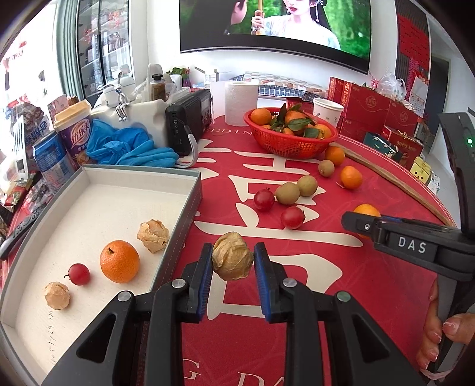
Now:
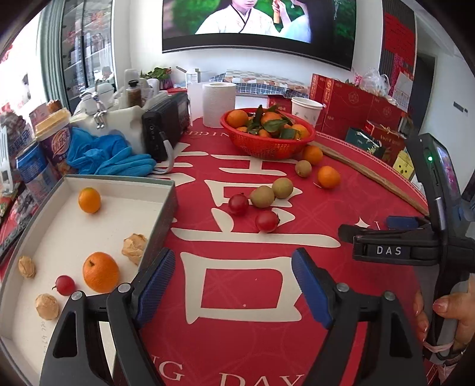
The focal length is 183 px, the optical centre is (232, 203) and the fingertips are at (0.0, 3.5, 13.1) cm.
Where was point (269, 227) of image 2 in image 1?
[295, 223]
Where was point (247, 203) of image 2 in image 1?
[272, 199]
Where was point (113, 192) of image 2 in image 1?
[135, 183]
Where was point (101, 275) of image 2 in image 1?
[120, 263]
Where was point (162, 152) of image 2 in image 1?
[185, 146]
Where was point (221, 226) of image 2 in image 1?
[246, 221]
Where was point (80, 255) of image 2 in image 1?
[96, 243]
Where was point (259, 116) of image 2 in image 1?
[283, 115]
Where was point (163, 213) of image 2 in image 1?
[188, 205]
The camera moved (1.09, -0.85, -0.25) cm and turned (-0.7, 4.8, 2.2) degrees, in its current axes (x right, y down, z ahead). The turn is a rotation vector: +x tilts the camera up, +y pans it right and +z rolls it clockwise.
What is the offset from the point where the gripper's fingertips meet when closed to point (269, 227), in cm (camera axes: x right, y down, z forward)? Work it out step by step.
Same point in image 1: (295, 223)
Lens distortion: too large to triangulate
Depth by eye ≈ 18.0 cm
Right of the camera = (x - centre x) * depth / focal length = (269 - 232) * 18.0 / 183 = 3.6 cm
Down from the camera = (y - centre y) * depth / focal length = (227 - 203) * 18.0 / 183 = 2.4 cm
From the fingertips = (right, down, depth) - fingertips = (3.6, 2.4, 18.0) - (0.0, 3.5, 13.1) = (3.6, -1.1, 4.9) cm
Between the fingers? no
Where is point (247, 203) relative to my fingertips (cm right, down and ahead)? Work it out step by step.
Same point in image 1: (272, 199)
Lens distortion: small
Corrected for the turn = (272, 199) rotated by (0.7, -4.8, -2.2) degrees = (256, 196)
Shift in x = 256 - 247 = 9 px, too small to triangulate
Depth by eye ≈ 20.1 cm
Right of the camera = (x - centre x) * depth / focal length = (247 - 232) * 20.1 / 183 = 1.6 cm
Down from the camera = (y - centre y) * depth / focal length = (203 - 203) * 20.1 / 183 = 0.0 cm
From the fingertips = (right, down, depth) - fingertips = (1.6, 0.0, 20.1) - (0.0, 3.5, 13.1) = (1.6, -3.5, 7.0) cm
Between the fingers? no
